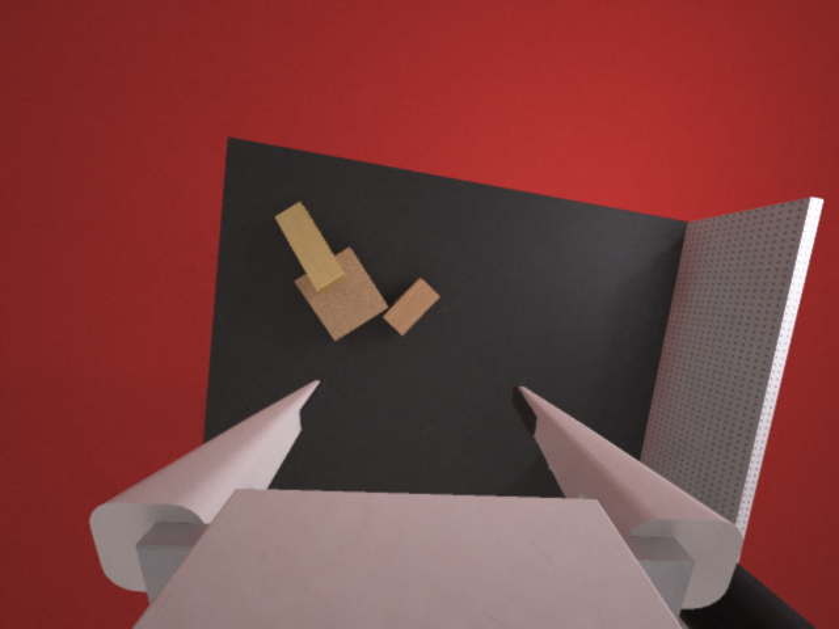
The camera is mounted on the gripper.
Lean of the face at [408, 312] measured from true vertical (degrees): 90
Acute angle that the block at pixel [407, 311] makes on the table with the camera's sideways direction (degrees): 46
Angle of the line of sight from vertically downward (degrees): 9
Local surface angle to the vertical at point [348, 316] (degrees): 90
